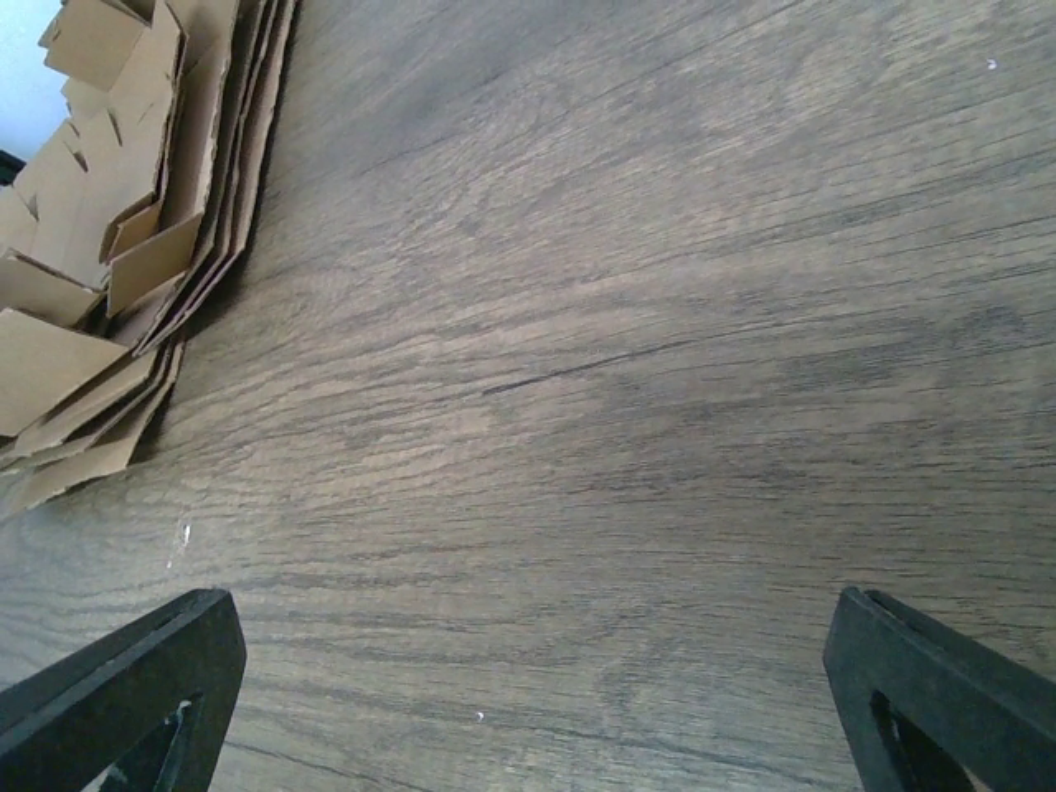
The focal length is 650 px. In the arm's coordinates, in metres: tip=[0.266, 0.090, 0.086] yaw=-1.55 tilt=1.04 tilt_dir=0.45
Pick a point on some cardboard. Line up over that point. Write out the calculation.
Cardboard: at (45, 358)
Going straight down, the gripper lands at: (721, 659)
Error right in the picture ~ -0.353 m
Error up in the picture ~ 0.169 m
Picture right, in the arm's axes = (cos(yaw), sin(yaw)) = (cos(-1.55), sin(-1.55)) = (0.021, -1.000)
Picture up, in the arm's axes = (-sin(yaw), cos(yaw)) = (1.000, 0.021)
Move = error right * picture right + error up * picture up = -0.353 * (0.021, -1.000) + 0.169 * (1.000, 0.021) = (0.162, 0.357) m
Target = tip + move = (0.266, 0.090) + (0.162, 0.357) = (0.428, 0.447) m
Distance to move = sqrt(0.162**2 + 0.357**2) = 0.392 m
Lined up before moving (within 0.02 m)? 0.392 >= 0.02, so no
